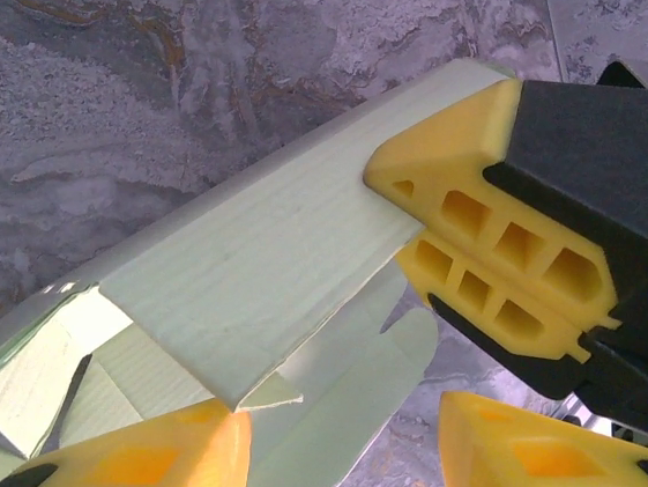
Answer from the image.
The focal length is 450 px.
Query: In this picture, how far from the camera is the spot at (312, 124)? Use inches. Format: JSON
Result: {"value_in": 10.8}
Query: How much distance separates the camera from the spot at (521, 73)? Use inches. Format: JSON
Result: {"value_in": 16.1}
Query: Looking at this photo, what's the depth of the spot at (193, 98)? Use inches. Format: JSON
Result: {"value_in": 9.1}
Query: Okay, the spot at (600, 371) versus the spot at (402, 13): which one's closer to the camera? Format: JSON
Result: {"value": "spot at (600, 371)"}
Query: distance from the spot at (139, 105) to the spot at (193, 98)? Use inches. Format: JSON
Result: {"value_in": 1.1}
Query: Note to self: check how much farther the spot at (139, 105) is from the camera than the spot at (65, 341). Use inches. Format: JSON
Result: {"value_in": 1.5}
